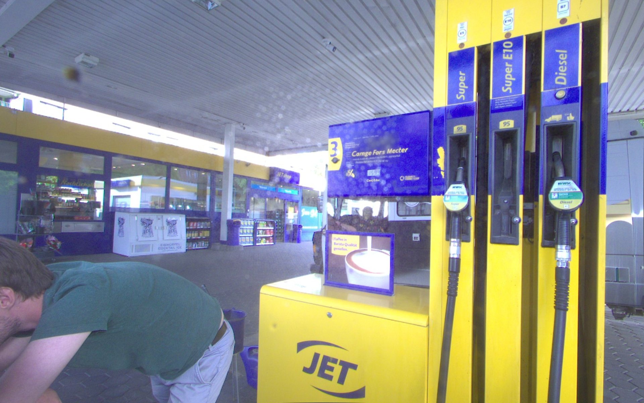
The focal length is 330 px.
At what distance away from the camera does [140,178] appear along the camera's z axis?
1548 centimetres

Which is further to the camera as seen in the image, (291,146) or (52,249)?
(291,146)

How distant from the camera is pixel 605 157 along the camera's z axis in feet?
3.62

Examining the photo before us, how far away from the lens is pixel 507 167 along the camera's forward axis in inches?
51.4

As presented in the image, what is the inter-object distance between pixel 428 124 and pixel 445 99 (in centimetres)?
10

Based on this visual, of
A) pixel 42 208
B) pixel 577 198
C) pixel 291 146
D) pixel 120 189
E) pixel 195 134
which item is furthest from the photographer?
pixel 291 146

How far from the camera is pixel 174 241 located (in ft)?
34.5

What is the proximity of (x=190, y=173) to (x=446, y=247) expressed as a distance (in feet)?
38.8

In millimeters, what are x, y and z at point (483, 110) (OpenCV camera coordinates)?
(629, -363, 1286)

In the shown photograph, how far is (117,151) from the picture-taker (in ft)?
32.3

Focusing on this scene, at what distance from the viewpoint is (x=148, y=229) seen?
9.79 metres

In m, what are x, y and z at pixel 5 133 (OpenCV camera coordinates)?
(-7.54, -1.69, 7.83)

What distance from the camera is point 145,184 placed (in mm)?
15199

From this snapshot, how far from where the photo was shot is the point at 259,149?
673 inches

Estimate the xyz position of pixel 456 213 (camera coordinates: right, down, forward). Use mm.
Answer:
(516, 21, 1265)

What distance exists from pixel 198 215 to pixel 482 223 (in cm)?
1231

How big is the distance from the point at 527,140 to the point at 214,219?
42.2 ft

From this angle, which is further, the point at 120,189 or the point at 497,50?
the point at 120,189

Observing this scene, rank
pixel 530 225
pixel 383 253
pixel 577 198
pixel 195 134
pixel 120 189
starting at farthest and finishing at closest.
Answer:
pixel 195 134 > pixel 120 189 > pixel 383 253 > pixel 530 225 > pixel 577 198

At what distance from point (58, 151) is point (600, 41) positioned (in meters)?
12.4

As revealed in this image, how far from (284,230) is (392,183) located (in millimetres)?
15541

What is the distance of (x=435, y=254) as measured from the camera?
514 centimetres

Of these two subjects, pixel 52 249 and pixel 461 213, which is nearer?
pixel 461 213
